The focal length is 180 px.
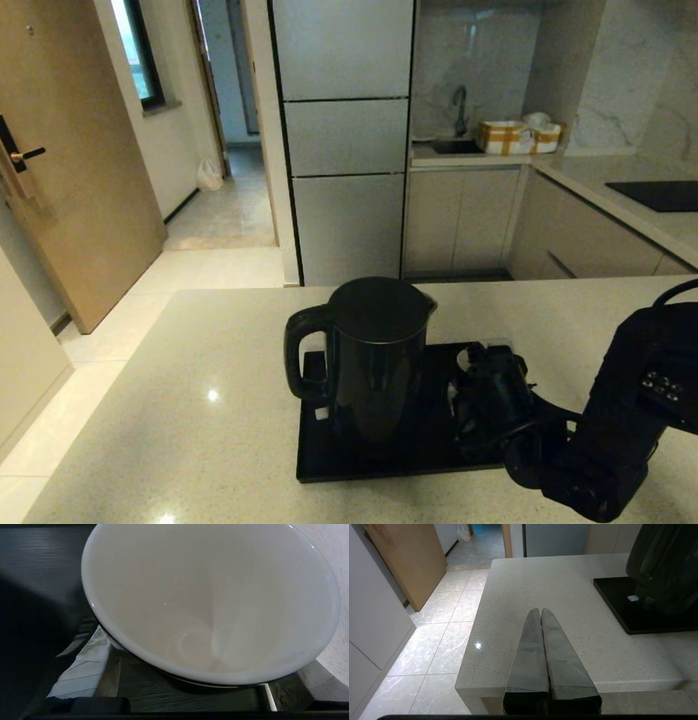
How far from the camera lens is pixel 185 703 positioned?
0.147 metres

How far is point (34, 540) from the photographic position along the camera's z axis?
18.4cm

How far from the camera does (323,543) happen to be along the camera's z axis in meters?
0.206

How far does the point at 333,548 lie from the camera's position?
0.206 meters

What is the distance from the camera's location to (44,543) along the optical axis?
184 mm

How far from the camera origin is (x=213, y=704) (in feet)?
0.491

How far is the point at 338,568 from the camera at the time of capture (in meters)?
0.198

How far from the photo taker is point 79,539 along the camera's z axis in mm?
187

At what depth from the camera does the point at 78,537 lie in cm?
18.8
